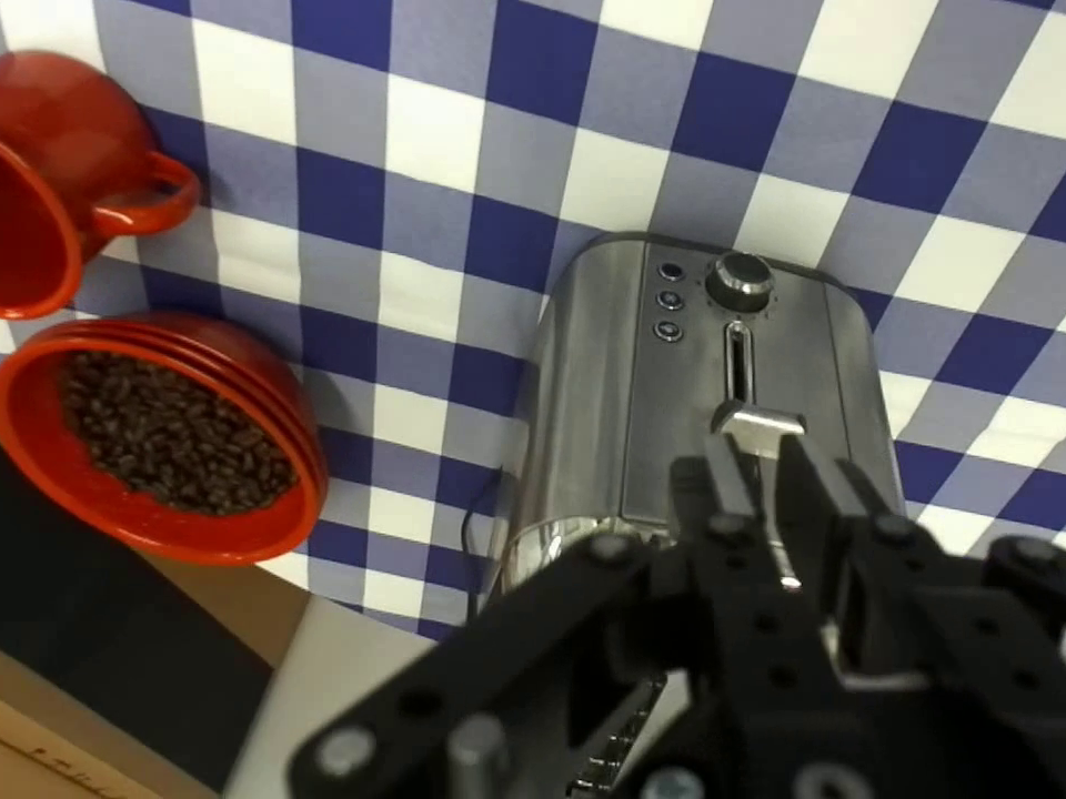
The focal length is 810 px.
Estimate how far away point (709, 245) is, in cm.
37.1
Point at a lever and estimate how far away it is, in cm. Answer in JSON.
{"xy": [762, 422], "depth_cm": 27.7}
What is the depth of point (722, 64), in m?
0.33
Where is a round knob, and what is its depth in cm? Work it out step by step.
Location: (740, 281)
Endpoints: (708, 271), (771, 292)
Apparent size = √((771 - 708)² + (292 - 271)²) = 66 px
Real size ≈ 2.7 cm
Depth = focal length × real size / apparent size = 810 × 2.7 / 66 = 33.1 cm
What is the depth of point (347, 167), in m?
0.37
